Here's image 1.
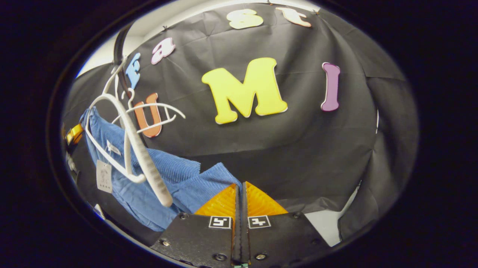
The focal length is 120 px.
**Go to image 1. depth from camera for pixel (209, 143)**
60.4 centimeters

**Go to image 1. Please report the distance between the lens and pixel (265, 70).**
44.7 centimeters

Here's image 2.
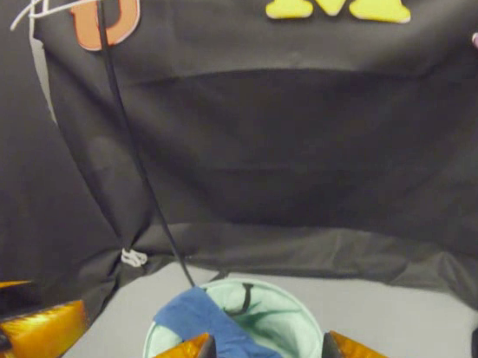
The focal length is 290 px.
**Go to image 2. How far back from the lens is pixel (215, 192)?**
90.2 centimeters

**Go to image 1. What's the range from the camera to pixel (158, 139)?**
64.9 centimeters

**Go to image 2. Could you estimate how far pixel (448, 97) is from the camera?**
54.6 centimeters

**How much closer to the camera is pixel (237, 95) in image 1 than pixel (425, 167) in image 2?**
17.9 centimeters

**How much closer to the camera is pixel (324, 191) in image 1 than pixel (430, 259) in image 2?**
19.0 centimeters

